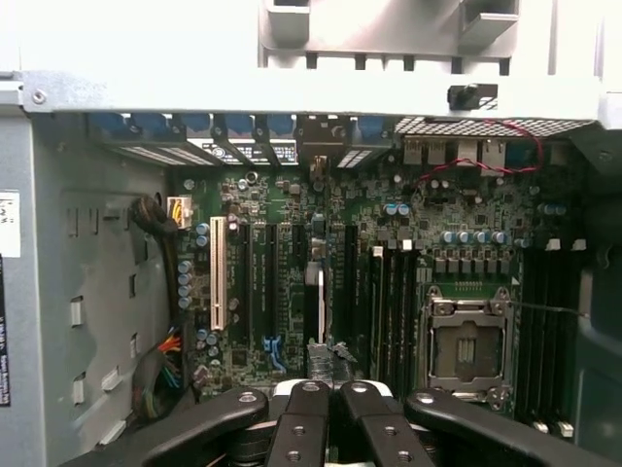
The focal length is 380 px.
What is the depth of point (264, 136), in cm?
18.8
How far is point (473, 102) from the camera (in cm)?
14.8
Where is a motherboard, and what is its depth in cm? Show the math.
Pixel: (392, 258)
Edge pixels: (178, 275), (524, 280)
Size in pixels = √((524 − 178)² + (280 − 275)²) = 346 px
True size ≈ 27.3 cm
Distance from the camera = focal length × true size / size in pixels = 380 × 27.3 / 346 = 30.0 cm
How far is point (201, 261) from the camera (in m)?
0.299
